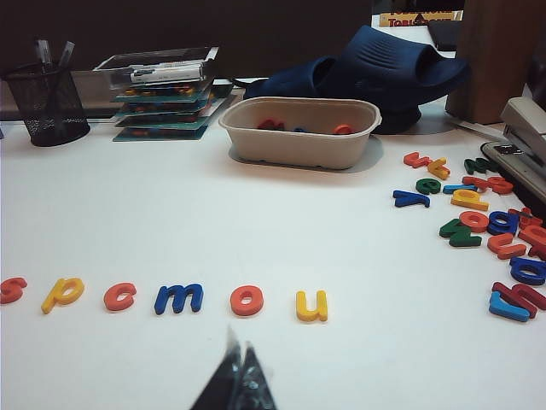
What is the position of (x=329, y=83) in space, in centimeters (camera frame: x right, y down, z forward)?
(6.8, -15.9, 51.2)

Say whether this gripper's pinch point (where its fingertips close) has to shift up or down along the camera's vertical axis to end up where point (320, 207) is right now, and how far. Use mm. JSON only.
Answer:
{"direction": "up", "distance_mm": 33}

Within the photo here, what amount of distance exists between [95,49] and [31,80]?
218mm

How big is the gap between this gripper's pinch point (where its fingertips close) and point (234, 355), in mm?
163

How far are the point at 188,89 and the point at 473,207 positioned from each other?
0.417 meters

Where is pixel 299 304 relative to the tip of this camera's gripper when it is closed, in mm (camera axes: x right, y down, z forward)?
(24, 34, 180)

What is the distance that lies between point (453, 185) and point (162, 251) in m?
0.287

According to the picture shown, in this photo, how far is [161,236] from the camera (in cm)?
36.1

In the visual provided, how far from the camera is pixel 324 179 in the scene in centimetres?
42.7

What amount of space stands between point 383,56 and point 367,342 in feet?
1.187

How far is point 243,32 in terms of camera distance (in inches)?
25.83

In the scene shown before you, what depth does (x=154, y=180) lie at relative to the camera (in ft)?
1.482

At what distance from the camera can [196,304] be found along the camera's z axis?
0.282 meters

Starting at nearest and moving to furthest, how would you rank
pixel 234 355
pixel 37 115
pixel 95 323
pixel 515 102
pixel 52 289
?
pixel 234 355
pixel 95 323
pixel 52 289
pixel 515 102
pixel 37 115

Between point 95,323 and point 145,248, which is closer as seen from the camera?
point 95,323

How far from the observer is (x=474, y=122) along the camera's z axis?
1.683 feet

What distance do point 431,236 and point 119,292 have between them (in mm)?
259

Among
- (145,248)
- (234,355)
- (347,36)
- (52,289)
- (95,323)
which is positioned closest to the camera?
(234,355)

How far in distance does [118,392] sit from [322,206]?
23.3 centimetres

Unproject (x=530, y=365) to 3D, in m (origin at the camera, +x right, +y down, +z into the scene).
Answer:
(0.149, 0.095, 0.230)

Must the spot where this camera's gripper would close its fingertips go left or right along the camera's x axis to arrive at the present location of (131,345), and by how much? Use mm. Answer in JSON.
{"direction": "left", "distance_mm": 89}

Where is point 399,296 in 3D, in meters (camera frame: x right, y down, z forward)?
(0.088, 0.067, 0.281)

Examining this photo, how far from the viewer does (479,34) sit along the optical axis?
1.549 ft

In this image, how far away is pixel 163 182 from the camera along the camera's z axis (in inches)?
17.58

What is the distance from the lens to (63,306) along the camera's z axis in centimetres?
29.5

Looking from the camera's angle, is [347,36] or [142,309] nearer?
[142,309]

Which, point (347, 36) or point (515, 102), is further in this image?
point (347, 36)
